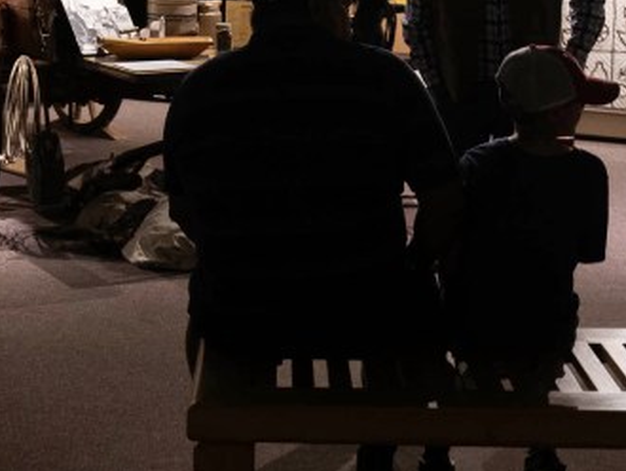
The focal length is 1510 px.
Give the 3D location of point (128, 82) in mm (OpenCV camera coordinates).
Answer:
(-767, -635, 6221)

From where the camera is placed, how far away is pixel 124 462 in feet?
12.4

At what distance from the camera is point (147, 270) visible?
19.6ft

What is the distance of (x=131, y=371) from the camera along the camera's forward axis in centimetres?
458

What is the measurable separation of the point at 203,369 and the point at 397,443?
0.40m

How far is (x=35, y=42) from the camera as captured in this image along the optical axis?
6.53 m

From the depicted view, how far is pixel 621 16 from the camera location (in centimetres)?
943

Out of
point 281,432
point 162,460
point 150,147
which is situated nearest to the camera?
point 281,432

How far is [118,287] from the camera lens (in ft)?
18.6

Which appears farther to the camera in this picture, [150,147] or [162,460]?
[150,147]

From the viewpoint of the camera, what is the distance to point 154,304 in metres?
5.42

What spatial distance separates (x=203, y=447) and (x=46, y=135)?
160 inches

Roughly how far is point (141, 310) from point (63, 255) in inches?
38.0

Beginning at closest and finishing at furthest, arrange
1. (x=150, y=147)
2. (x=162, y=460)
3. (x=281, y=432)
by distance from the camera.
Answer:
(x=281, y=432), (x=162, y=460), (x=150, y=147)

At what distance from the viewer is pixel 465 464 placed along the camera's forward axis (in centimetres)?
384

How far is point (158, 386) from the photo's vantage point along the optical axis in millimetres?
4433

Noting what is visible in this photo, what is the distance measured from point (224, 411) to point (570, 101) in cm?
96

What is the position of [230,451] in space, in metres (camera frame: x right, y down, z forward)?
(-0.15, 0.38, 2.69)

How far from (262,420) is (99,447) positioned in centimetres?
136

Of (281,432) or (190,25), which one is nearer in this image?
(281,432)

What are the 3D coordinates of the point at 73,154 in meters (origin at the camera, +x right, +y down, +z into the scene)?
(-1.41, -0.47, 8.80)

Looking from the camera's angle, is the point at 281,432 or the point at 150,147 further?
the point at 150,147

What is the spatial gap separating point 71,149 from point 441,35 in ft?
16.1
